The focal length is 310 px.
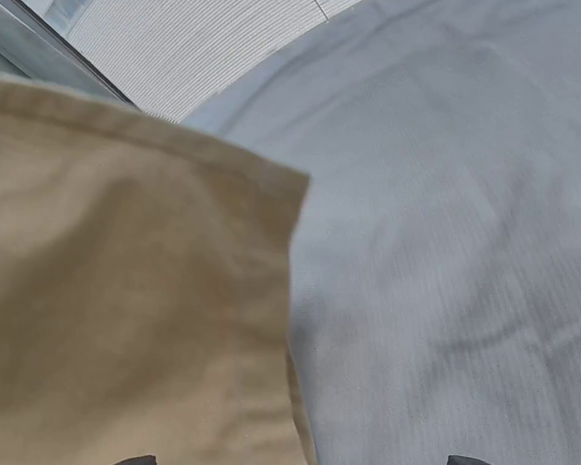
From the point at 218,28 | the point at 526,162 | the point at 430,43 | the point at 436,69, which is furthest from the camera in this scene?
the point at 218,28

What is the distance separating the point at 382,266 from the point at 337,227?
0.050m

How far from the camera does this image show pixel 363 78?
0.340m

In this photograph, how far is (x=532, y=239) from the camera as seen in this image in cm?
11.6

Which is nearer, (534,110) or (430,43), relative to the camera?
(534,110)

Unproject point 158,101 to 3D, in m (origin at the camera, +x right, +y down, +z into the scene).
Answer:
(-0.503, -0.516, 1.153)

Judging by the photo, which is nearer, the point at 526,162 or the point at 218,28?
the point at 526,162

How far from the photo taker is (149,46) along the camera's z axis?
1017mm

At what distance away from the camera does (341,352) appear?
0.456 feet

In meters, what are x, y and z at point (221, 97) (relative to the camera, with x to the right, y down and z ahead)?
(-0.182, -0.363, 0.823)

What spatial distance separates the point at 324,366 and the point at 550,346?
0.098 metres

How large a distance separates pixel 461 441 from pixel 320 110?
33.2 centimetres

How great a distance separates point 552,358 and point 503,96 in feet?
0.602

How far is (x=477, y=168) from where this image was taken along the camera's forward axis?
0.161 metres

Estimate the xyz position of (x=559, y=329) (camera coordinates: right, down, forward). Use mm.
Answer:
(99, 30, 87)

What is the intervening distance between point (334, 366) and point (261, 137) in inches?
12.68

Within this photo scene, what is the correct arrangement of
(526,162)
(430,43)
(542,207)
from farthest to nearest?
(430,43) > (526,162) > (542,207)

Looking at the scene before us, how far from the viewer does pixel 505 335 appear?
3.90 inches

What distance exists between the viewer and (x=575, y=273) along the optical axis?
95 millimetres

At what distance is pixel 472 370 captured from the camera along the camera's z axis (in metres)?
0.098

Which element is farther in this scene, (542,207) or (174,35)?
(174,35)

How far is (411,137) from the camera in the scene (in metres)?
0.216
